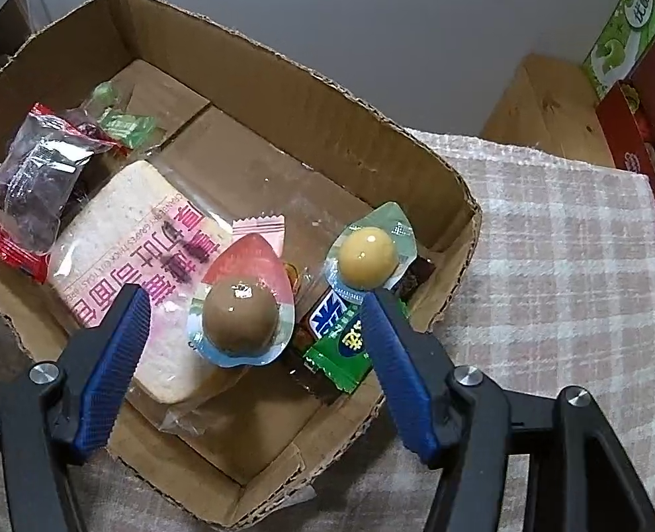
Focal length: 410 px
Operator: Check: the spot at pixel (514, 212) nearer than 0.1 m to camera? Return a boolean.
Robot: False
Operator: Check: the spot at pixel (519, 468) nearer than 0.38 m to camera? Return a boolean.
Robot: True
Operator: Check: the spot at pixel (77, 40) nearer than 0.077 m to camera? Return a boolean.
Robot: False
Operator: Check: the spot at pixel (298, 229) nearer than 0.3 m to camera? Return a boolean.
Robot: True
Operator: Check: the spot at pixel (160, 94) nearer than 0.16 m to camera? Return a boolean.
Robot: False
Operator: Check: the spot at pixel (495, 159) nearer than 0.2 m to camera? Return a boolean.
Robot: False
